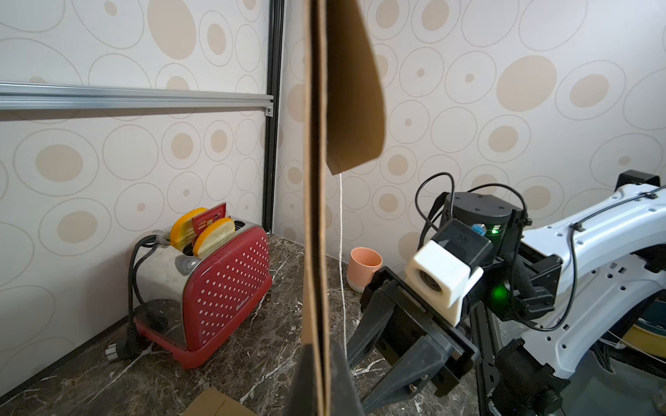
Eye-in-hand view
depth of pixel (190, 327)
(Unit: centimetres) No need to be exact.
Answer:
about 42 centimetres
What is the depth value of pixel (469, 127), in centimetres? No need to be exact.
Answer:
about 65 centimetres
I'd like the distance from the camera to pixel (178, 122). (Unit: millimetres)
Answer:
about 563 millimetres
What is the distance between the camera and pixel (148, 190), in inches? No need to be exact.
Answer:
about 21 inches
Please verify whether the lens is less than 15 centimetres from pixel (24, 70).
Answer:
no
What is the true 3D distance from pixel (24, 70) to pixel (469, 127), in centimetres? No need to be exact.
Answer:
about 83 centimetres
